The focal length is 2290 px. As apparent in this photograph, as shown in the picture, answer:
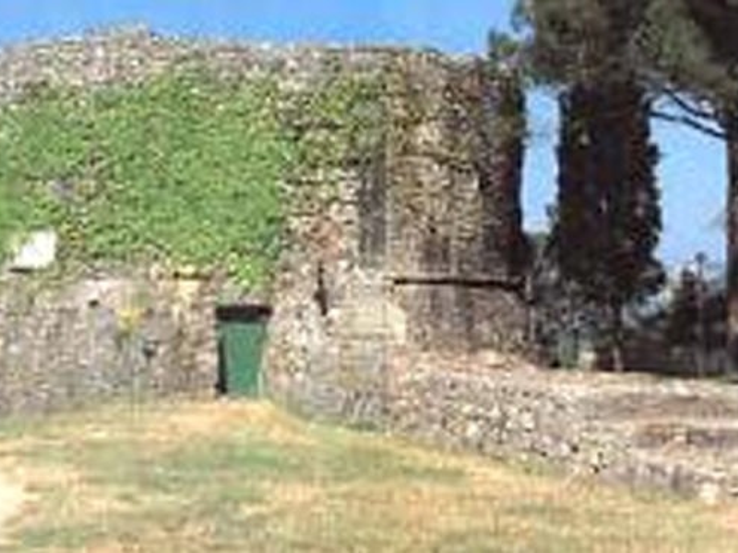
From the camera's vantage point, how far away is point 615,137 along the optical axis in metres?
39.7

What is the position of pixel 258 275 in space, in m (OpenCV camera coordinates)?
(-1.63, -0.01, 33.74)

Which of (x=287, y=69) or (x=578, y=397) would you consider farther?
(x=287, y=69)

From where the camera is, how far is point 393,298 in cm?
3290

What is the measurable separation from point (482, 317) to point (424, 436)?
7144 millimetres

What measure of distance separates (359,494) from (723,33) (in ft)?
43.1

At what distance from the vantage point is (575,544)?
16.5 metres

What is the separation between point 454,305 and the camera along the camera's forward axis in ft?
111

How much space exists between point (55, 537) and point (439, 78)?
695 inches

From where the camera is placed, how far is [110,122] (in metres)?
33.6

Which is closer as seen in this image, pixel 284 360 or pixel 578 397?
pixel 578 397

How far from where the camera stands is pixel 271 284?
33.8 m

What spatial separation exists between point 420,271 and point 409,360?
343cm

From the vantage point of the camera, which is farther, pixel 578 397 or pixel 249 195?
pixel 249 195

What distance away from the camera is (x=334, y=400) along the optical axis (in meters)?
31.6

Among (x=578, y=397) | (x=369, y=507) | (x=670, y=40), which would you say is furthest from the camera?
(x=670, y=40)

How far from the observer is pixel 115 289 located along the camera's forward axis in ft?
111

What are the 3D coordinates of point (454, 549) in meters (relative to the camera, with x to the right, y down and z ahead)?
(0.60, 1.93, 16.15)

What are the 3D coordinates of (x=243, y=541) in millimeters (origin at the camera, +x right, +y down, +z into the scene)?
(-919, 1942, 16730)

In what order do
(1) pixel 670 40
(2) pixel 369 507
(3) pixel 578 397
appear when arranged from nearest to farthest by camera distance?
1. (2) pixel 369 507
2. (3) pixel 578 397
3. (1) pixel 670 40

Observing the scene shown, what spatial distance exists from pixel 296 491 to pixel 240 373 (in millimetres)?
13147

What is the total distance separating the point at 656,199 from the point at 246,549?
25225mm

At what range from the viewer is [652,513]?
734 inches
